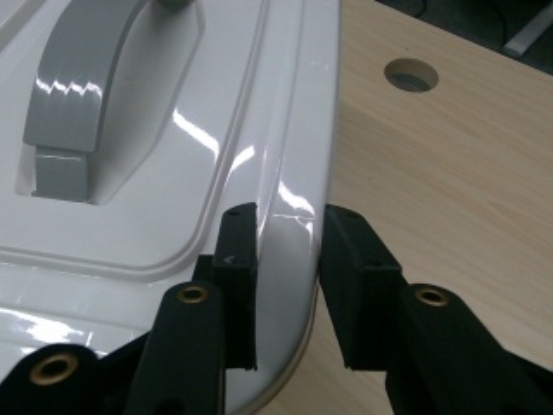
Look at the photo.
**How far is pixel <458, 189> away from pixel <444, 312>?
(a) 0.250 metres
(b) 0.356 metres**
a

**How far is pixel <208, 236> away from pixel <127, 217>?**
0.024 metres.

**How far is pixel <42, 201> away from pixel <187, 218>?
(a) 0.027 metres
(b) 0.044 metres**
b

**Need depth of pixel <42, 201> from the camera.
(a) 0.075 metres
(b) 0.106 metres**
b

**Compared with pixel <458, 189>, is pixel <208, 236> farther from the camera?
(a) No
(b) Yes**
a

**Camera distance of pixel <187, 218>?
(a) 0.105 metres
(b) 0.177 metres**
a

